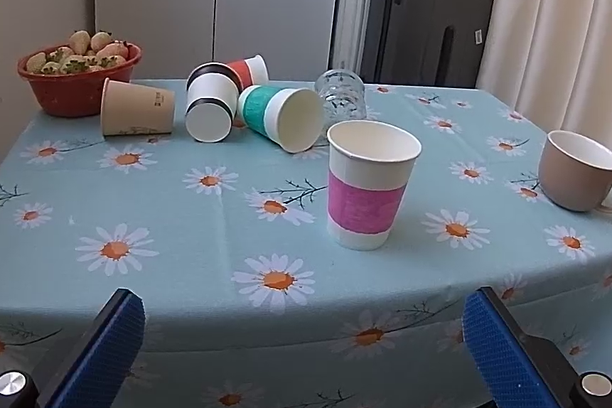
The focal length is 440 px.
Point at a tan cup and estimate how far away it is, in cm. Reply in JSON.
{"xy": [136, 106], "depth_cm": 46.9}
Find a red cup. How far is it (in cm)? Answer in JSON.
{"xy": [249, 69], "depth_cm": 57.2}
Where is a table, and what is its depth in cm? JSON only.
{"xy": [177, 270], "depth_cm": 31.3}
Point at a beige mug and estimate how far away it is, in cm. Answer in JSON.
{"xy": [582, 172], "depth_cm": 41.0}
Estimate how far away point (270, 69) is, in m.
1.835
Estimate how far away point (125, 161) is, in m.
0.446
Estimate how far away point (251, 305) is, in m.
0.292
